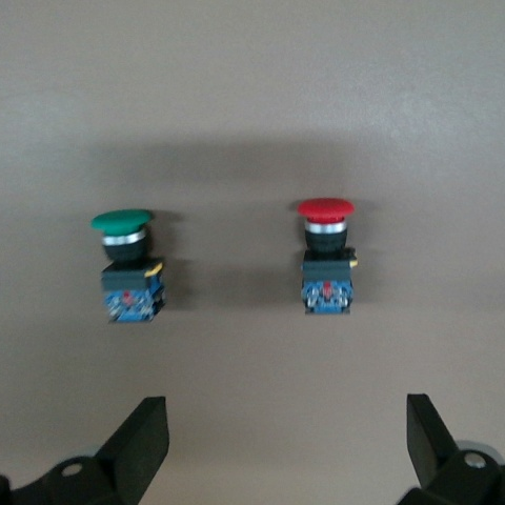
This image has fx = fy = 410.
Sideways move to line up with the red button at pixel (326, 258), please. (in centimeters) 2.1 centimeters right.
What is the forward (approach-axis) distance from the jaw tips to the green-capped button at pixel (125, 264) in centimeters? Approx. 14.1 centimeters.
how far to strafe and how far to raise or lower to aim at the green-capped button at pixel (125, 264)
(in centimeters) 12.7 centimeters left, 3.6 centimeters up.
What's the depth to the red button at pixel (326, 258) in centimeters? Approx. 28.6 centimeters.
